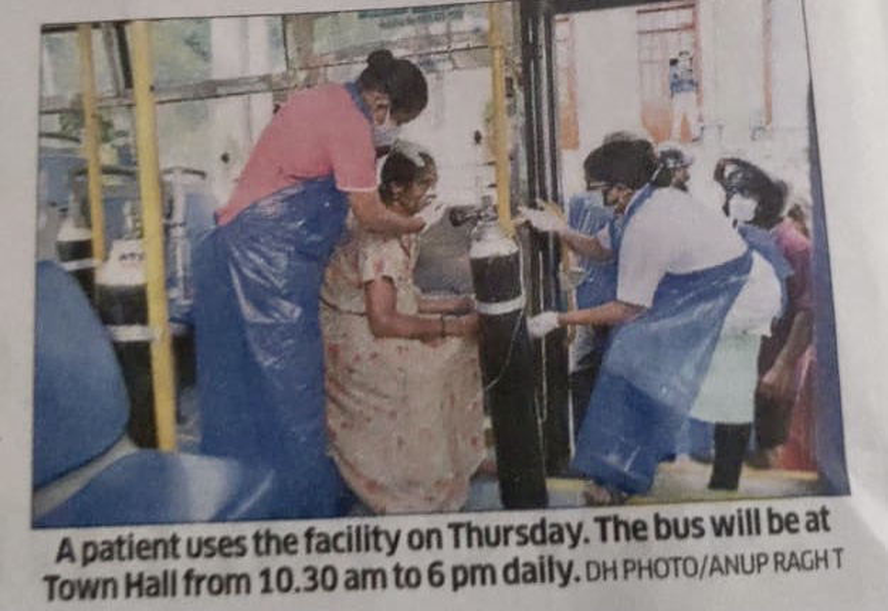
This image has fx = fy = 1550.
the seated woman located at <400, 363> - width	0.5m
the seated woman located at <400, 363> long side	1.2m
